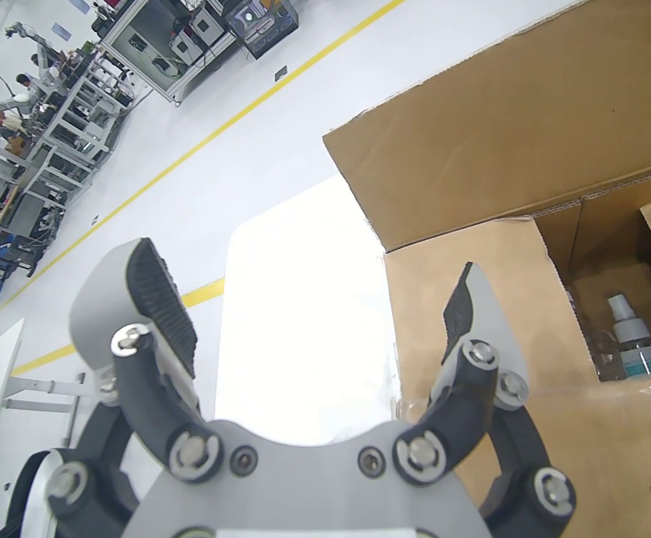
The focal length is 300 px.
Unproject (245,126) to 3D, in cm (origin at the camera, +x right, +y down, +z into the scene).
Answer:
(-59.5, -105.6, 214.5)

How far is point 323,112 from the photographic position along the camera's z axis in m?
1.711

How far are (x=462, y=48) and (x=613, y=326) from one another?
5.104 feet

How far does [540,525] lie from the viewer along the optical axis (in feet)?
0.219

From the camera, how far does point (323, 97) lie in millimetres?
1761

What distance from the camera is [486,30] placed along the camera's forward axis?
1.300 metres

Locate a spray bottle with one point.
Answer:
(634, 341)

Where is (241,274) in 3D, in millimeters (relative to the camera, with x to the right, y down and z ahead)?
(-172, 10, 613)

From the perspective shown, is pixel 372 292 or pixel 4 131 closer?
pixel 372 292

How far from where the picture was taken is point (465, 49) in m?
1.326

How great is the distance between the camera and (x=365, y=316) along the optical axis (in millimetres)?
437

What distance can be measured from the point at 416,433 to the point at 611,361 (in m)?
0.327

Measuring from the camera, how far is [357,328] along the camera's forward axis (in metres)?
0.435

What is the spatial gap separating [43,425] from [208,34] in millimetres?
3582

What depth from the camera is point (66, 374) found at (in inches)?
86.81

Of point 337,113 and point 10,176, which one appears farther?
point 10,176

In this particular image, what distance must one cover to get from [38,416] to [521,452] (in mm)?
3320

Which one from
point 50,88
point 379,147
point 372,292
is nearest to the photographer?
point 379,147
